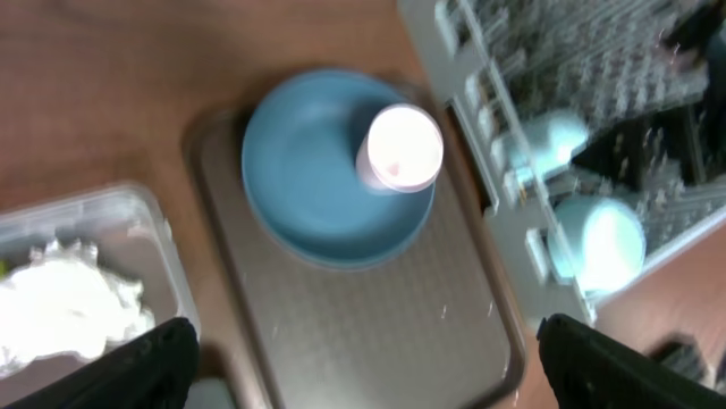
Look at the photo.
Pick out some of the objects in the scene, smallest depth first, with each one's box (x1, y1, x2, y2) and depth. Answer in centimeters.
crumpled white paper: [0, 241, 154, 378]; 27.5 cm
clear plastic container: [0, 184, 200, 407]; 34.4 cm
white cup: [356, 103, 444, 193]; 35.4 cm
blue plate: [242, 70, 434, 268]; 40.9 cm
light blue cup: [547, 197, 645, 294]; 41.4 cm
gray tray: [189, 112, 525, 409]; 42.6 cm
metal dish rack: [398, 0, 726, 326]; 44.5 cm

